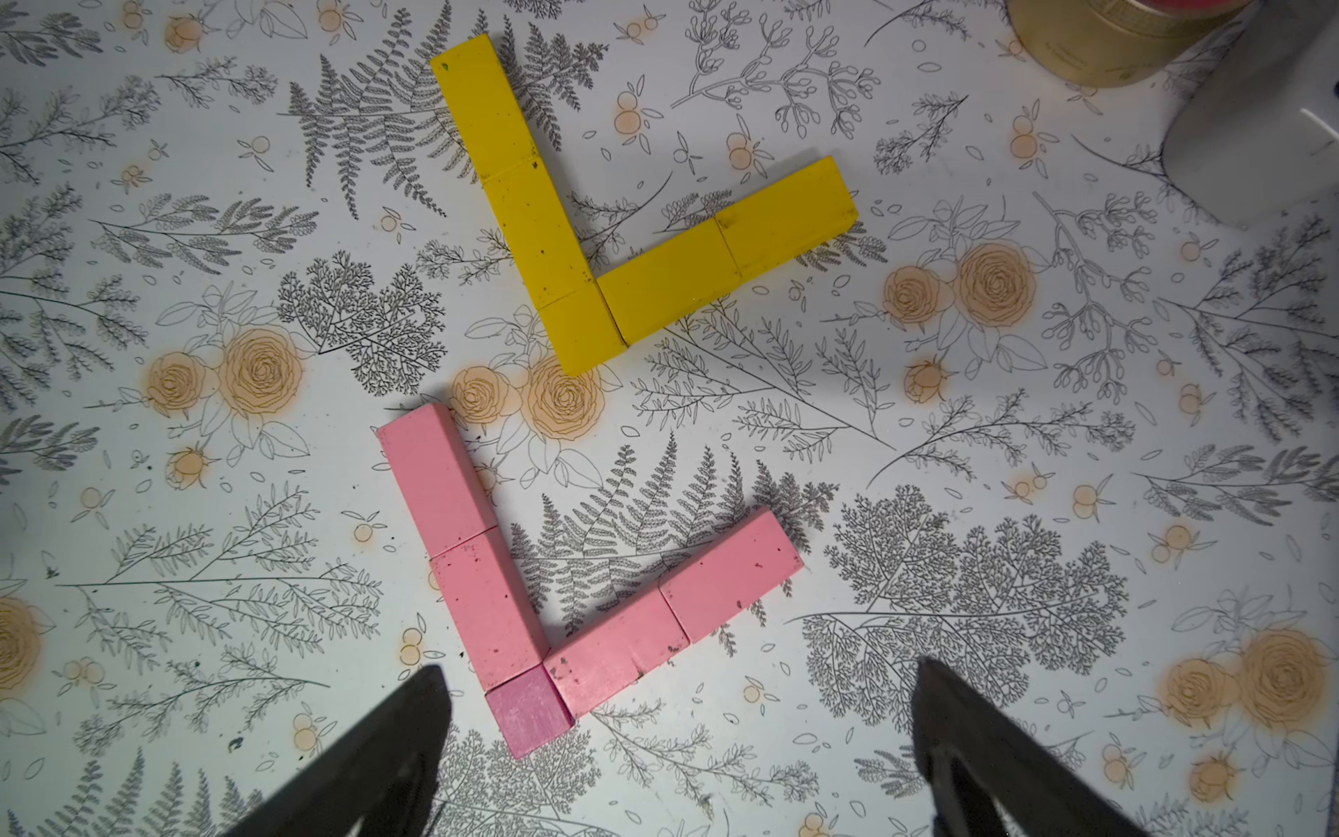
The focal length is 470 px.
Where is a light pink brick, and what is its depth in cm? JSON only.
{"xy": [420, 440], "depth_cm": 21.5}
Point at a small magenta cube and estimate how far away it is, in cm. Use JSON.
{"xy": [527, 704], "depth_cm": 21.1}
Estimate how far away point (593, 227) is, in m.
0.233
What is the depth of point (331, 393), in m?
0.230
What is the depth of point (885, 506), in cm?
22.8
